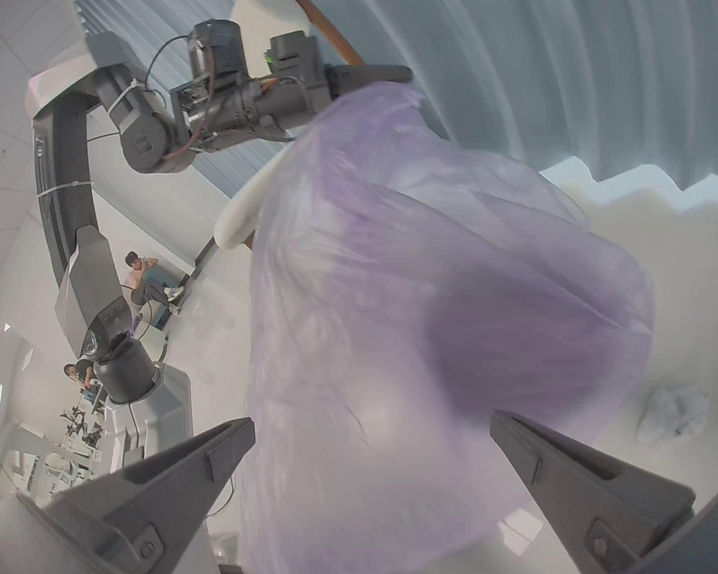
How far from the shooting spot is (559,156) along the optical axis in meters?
0.538

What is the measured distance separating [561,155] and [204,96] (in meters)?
0.793

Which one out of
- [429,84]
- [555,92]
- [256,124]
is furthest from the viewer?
[429,84]

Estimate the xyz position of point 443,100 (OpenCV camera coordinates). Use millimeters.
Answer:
(216, -494, 572)

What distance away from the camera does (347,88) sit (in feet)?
0.665

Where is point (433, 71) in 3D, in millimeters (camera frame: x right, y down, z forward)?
(175, -538, 516)

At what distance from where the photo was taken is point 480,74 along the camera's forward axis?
0.467 meters

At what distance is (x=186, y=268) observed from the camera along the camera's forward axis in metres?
3.015

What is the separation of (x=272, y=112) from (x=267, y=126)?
1.4cm

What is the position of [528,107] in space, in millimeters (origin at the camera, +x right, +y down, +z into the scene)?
(388, -427, 455)

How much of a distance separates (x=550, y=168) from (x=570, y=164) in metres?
0.061

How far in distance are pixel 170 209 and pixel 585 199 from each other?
3.562 meters

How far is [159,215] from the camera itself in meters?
2.661

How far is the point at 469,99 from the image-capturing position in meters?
0.555

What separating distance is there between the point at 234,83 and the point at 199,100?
0.038 meters

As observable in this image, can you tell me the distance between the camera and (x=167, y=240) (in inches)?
116.29

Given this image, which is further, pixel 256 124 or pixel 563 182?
pixel 563 182

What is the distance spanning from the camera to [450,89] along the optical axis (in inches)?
21.44

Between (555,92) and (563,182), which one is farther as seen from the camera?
(563,182)

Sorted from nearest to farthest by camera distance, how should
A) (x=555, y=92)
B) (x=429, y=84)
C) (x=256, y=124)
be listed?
(x=256, y=124), (x=555, y=92), (x=429, y=84)

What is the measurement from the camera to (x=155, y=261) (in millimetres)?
2818

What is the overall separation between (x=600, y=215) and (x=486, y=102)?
40.8cm
